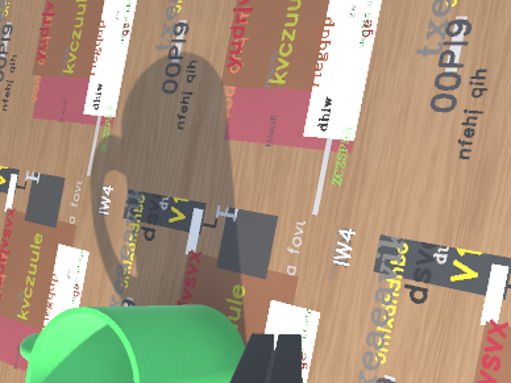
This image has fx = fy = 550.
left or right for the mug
Hmm, left.
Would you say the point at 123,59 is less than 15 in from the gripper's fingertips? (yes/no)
yes
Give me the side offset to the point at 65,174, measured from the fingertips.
It's 6.5 in left.
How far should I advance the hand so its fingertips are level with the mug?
6.0 in ahead.
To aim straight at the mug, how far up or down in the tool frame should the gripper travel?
Looks like 3.3 in down.
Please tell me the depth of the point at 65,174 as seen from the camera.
14.7 in from the camera.
